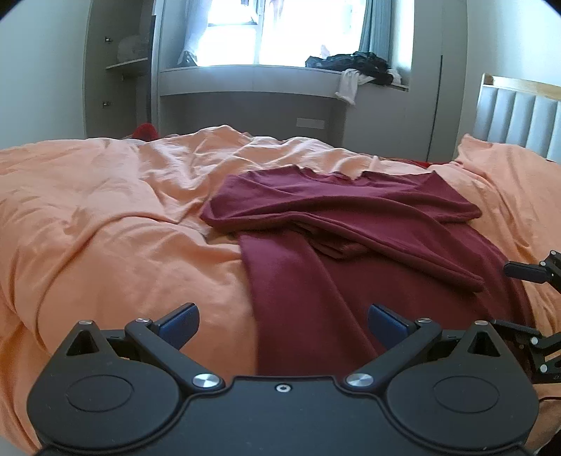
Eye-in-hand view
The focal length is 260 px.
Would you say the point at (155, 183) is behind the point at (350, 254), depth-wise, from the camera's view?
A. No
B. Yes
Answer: B
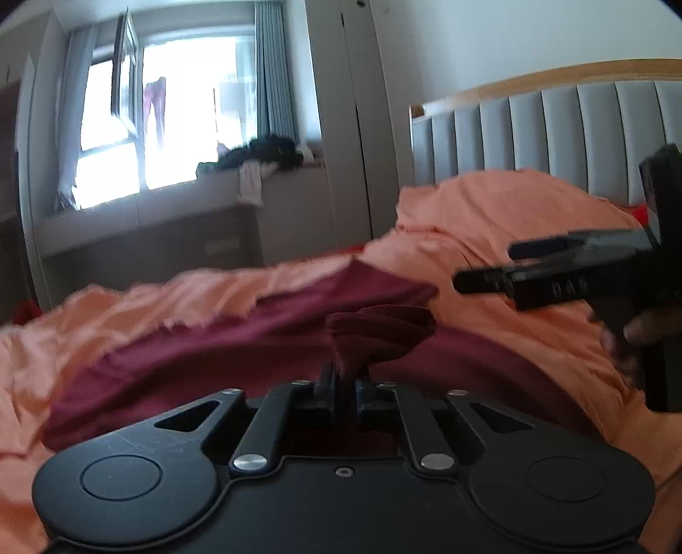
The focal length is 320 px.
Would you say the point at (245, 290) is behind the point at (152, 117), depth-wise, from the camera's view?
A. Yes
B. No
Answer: B
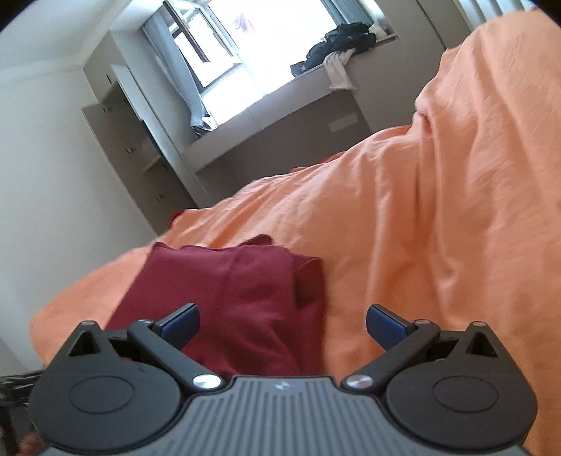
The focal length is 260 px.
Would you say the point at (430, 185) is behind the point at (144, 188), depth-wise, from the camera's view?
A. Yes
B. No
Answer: B
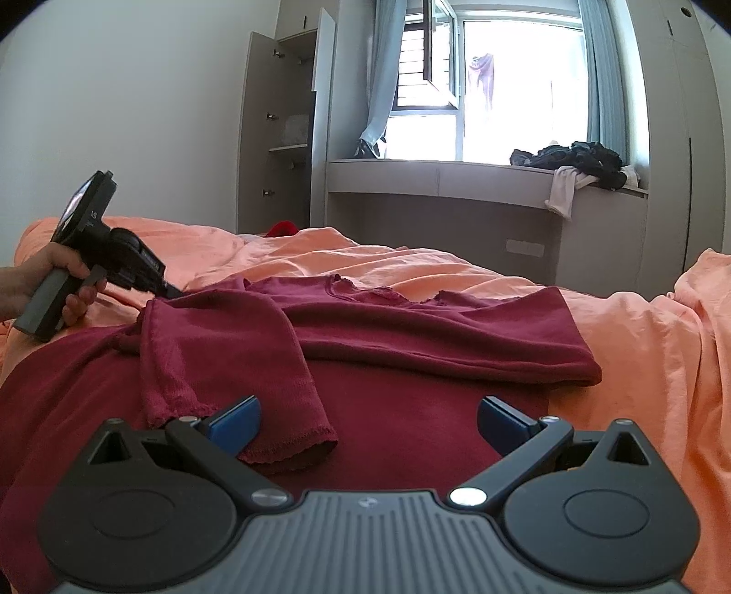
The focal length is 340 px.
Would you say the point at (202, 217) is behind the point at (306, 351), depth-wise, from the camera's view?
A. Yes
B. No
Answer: A
